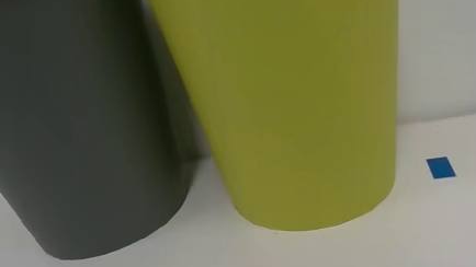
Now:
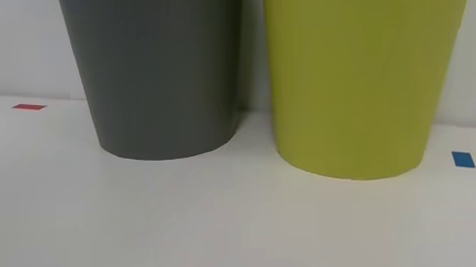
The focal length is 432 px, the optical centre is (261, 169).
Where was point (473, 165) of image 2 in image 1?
[451, 172]
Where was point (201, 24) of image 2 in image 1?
[107, 98]
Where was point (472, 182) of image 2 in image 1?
[455, 196]
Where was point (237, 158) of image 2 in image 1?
[192, 227]
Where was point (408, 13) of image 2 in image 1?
[333, 37]
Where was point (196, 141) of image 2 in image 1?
[143, 221]
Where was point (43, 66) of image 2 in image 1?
out of view
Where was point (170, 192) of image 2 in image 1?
out of view
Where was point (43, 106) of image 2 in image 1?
out of view
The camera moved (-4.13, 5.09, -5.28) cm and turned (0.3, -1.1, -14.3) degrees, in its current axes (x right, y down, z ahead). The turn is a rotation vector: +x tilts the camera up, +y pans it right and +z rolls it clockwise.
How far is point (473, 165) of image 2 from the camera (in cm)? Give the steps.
Match in image 1: (451, 172)
Lens distortion: small
Corrected for the turn = (451, 172) rotated by (-0.3, 1.1, 14.3) degrees = (454, 223)
Parallax in y = 223 - 165 = 58 px
Pixels from centre = 223 - 169 = 54 px
Depth = (focal length · move down - pixels from centre · move ahead) / parallax = (432 · 5.09 - 54 · (-5.28)) / 58 = (2198.88 - (-285.12)) / 58 = 2484 / 58 = 42.8 cm
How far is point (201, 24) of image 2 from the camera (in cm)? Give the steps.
Match in image 1: (107, 98)
Lens distortion: small
Corrected for the turn = (107, 98) rotated by (-0.3, 1.1, 14.3) degrees = (138, 66)
Parallax in x = 138 - 201 = -63 px
Pixels from centre = 138 - 261 = -123 px
Depth = (focal length · move right - pixels from centre · move ahead) / parallax = (432 · (-4.13) - (-123) · (-5.28)) / (-63) = (-1784.16 - 649.44) / (-63) = -2433.6 / (-63) = 38.6 cm
